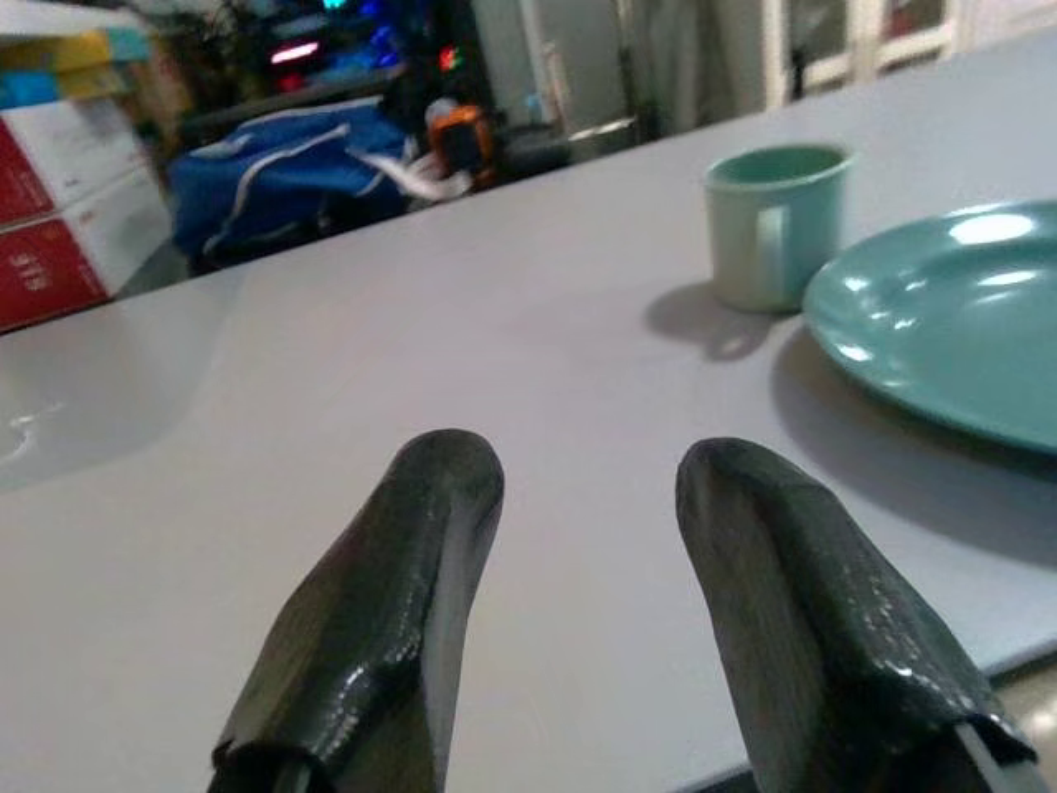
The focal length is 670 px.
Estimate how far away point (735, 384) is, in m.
0.340
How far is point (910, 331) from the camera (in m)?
0.332
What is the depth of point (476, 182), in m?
0.875
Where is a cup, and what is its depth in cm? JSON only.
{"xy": [775, 223], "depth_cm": 35.4}
